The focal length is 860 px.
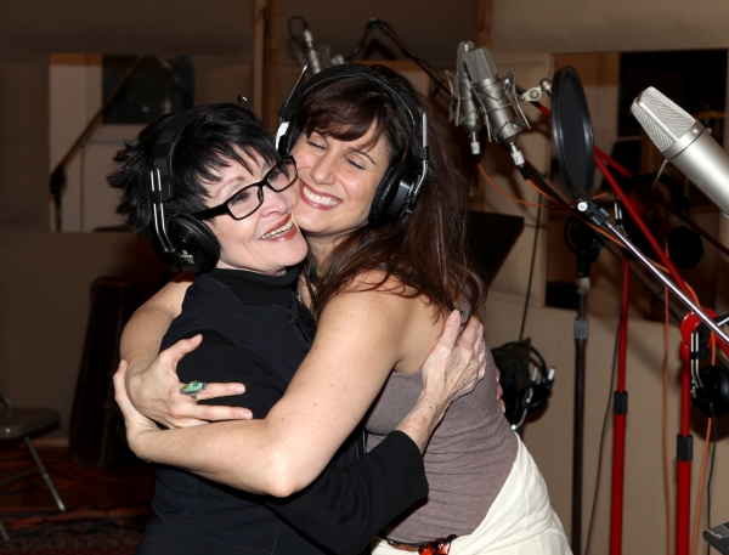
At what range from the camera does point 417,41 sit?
4.55m

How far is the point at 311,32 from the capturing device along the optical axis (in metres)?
4.34

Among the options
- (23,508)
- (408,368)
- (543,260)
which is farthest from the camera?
(23,508)

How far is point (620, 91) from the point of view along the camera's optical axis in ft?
19.8

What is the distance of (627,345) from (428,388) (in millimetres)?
1946

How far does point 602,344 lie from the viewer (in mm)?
3320

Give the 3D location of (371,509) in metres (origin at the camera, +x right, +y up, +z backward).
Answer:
(0.01, -0.36, -1.33)

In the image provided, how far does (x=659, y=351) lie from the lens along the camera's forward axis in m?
3.13

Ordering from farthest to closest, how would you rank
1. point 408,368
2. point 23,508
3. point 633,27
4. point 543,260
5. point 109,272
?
point 109,272 → point 23,508 → point 543,260 → point 633,27 → point 408,368

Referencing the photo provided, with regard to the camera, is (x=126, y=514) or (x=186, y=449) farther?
(x=126, y=514)

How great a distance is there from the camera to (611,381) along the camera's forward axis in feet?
10.7

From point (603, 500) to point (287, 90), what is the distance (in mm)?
2432

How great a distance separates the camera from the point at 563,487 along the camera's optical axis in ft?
11.4

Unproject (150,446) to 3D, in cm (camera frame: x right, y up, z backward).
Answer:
(-35, -28, -140)

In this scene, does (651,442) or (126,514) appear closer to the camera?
(651,442)

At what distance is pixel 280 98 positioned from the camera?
4.27 meters

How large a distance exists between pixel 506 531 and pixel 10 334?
3.95 meters

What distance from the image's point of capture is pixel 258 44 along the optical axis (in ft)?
14.2

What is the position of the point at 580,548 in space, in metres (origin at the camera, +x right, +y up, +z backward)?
(0.79, -0.99, -3.15)

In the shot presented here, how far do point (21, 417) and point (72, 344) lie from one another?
88 centimetres

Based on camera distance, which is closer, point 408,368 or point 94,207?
point 408,368

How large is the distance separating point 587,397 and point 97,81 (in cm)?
479

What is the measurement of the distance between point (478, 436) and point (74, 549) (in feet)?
8.89
